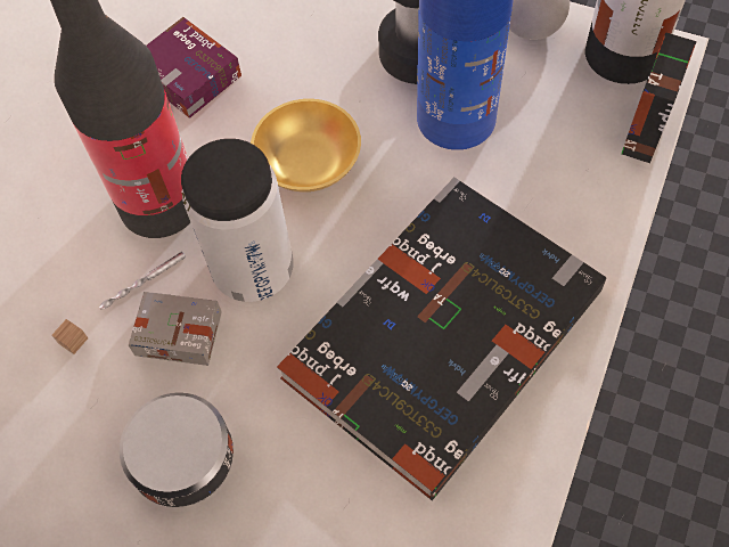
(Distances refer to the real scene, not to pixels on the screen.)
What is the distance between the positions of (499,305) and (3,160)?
49.1 centimetres

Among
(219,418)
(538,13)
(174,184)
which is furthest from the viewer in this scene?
(538,13)

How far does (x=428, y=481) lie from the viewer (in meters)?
0.727

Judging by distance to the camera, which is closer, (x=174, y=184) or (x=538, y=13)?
(x=174, y=184)

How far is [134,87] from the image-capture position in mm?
702

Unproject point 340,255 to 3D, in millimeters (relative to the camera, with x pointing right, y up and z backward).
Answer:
(-22, 16, -851)

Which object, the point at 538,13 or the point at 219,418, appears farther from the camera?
the point at 538,13

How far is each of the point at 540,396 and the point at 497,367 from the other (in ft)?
0.155

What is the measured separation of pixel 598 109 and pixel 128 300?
474mm

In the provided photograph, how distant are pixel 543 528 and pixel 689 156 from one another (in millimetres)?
1186

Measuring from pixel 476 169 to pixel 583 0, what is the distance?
1188 mm

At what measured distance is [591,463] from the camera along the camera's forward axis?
149.1 cm

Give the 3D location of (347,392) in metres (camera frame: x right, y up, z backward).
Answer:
(-0.013, -0.095, -0.763)

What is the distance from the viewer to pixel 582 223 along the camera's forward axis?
85.7 centimetres

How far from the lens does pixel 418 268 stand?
2.667 feet

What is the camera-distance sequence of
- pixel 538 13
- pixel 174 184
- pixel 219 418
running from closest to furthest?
1. pixel 219 418
2. pixel 174 184
3. pixel 538 13

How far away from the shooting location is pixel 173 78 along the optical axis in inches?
36.02

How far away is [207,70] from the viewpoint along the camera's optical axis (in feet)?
3.011

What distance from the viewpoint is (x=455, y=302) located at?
79.7 centimetres

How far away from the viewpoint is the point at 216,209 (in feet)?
2.303

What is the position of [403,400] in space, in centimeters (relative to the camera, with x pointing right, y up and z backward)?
(3.1, -10.1, -75.8)

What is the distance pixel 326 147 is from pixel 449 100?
13.2cm
